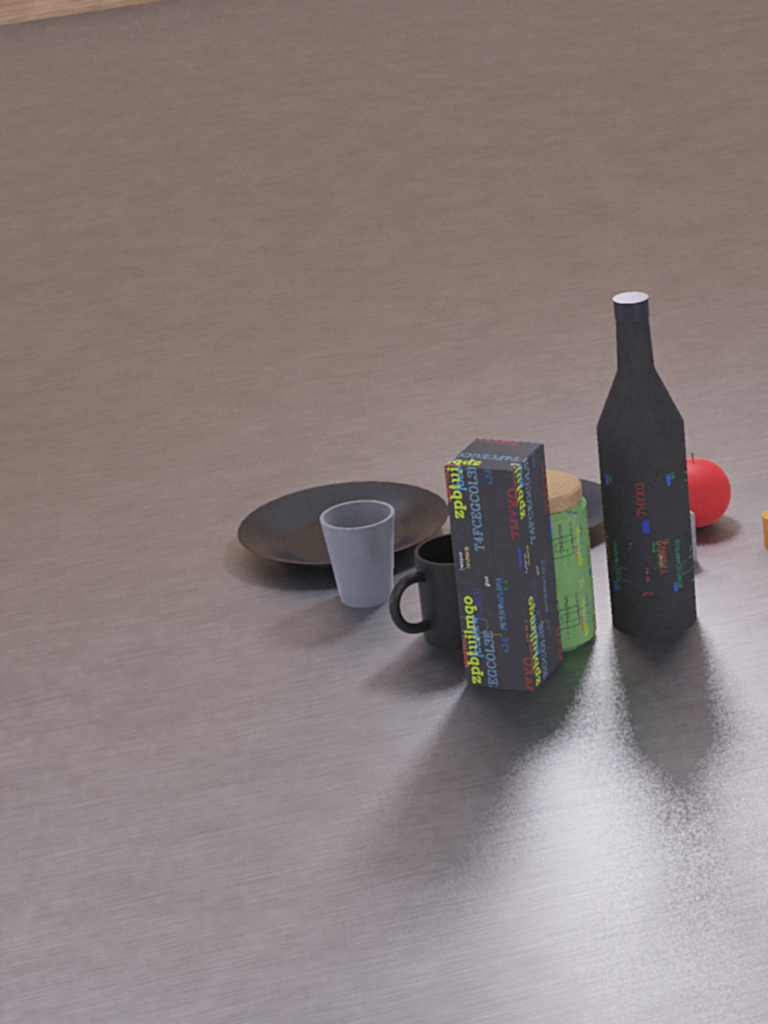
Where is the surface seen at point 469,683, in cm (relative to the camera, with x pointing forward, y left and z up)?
(219.5, -7.4, -14.7)

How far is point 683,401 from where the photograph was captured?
279.3 centimetres

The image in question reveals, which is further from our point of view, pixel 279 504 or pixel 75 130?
pixel 75 130

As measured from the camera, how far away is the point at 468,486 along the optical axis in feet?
6.950

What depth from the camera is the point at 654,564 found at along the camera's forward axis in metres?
2.219

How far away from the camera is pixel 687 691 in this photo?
7.021 ft

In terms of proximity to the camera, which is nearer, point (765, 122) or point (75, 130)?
point (765, 122)

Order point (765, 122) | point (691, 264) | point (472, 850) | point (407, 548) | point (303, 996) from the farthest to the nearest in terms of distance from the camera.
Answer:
point (765, 122), point (691, 264), point (407, 548), point (472, 850), point (303, 996)

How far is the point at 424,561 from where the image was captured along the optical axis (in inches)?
88.45

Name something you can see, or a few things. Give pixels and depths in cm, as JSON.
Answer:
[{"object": "cup", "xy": [361, 550], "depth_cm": 234.2}, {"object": "bottle", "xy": [644, 488], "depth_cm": 219.2}]

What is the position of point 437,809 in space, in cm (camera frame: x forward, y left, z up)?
(199.7, -4.2, -23.3)

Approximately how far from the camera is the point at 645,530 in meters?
2.207

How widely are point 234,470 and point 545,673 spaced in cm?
65.7

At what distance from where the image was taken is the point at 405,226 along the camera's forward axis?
3571 millimetres

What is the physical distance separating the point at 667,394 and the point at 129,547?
2.107ft

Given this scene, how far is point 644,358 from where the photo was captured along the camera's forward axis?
2174mm

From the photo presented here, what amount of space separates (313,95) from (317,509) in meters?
1.959

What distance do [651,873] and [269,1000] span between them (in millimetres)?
303
